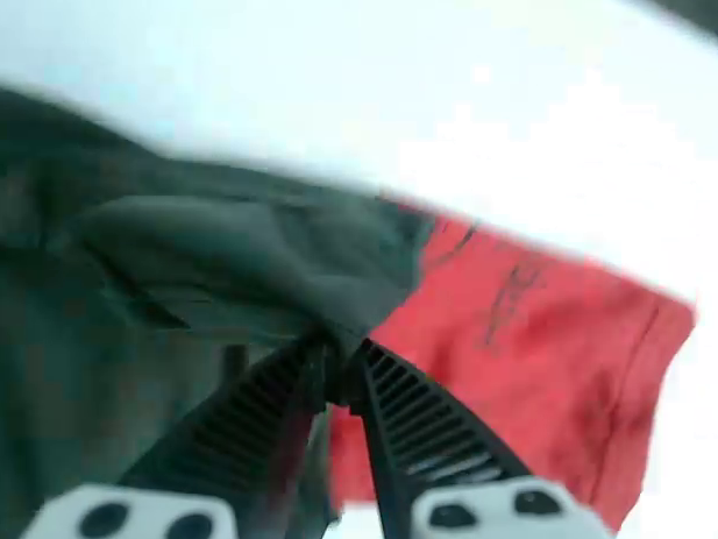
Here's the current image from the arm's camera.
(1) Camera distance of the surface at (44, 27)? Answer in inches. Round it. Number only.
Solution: 9
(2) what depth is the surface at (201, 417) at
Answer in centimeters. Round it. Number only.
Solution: 10
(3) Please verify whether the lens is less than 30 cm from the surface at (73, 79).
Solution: yes
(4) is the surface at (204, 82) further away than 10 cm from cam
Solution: yes
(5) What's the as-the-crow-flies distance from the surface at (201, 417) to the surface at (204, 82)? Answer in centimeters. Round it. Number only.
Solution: 19
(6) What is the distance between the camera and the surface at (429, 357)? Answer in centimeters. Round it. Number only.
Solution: 25
